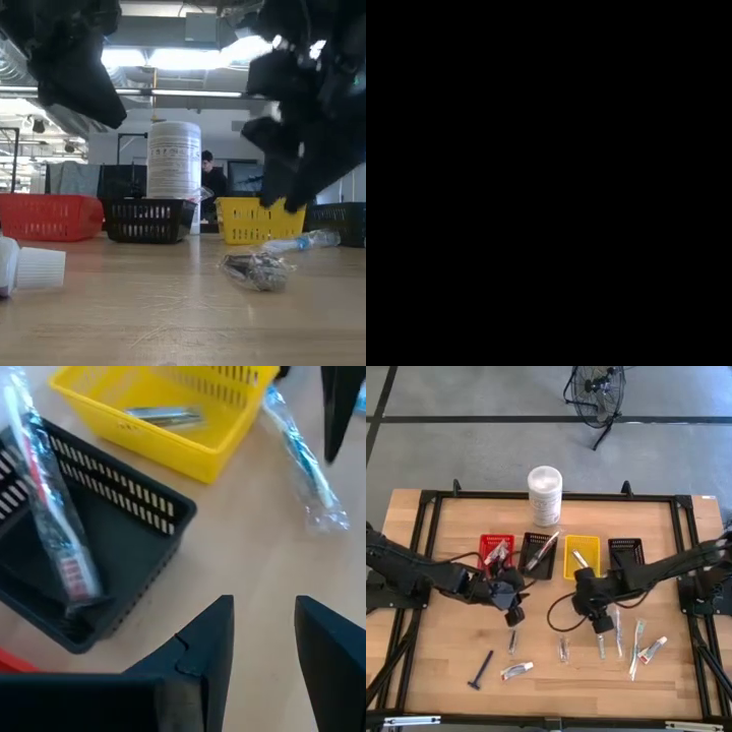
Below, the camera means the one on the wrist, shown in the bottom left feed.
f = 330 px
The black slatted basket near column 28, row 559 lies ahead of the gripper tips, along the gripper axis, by 13.4 centimeters.
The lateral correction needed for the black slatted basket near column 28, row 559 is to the left.
